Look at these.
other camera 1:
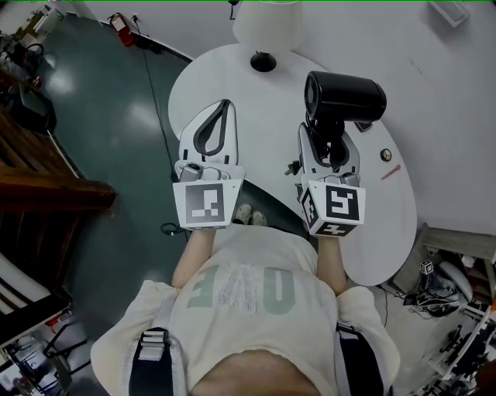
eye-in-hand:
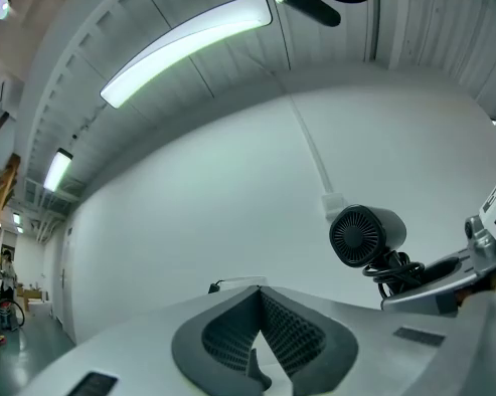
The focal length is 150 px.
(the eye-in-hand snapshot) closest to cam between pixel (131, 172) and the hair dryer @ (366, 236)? hair dryer @ (366, 236)
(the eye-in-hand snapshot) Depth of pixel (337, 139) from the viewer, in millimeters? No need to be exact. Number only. 649
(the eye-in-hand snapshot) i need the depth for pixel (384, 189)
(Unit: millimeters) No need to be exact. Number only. 495
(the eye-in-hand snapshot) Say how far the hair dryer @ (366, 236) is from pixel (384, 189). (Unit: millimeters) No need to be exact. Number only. 568
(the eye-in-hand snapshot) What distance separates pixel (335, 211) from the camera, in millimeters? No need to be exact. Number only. 506
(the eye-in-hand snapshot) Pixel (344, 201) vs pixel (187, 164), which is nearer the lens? pixel (344, 201)
